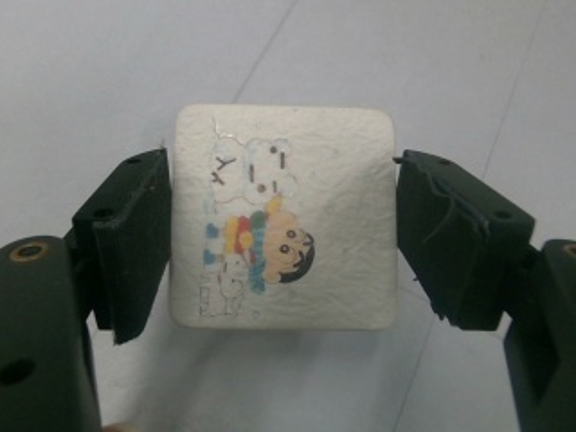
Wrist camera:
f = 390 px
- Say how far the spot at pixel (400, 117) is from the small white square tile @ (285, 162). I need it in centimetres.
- About 7.3cm
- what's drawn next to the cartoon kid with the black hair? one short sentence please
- a white snowman is drawn next to the kid.
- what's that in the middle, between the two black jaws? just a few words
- a square off-white tile or coaster
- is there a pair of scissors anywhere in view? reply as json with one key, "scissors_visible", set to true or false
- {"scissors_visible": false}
